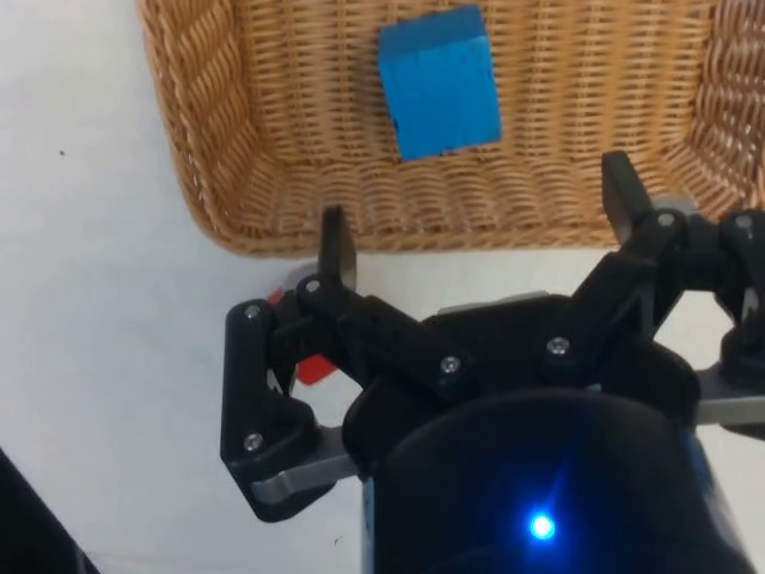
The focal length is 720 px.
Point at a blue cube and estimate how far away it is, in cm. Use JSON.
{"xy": [434, 59], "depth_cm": 32.6}
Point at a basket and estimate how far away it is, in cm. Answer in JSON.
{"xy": [269, 89], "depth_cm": 38.6}
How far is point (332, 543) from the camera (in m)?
0.66
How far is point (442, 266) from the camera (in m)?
0.47
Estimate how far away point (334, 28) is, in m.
0.36
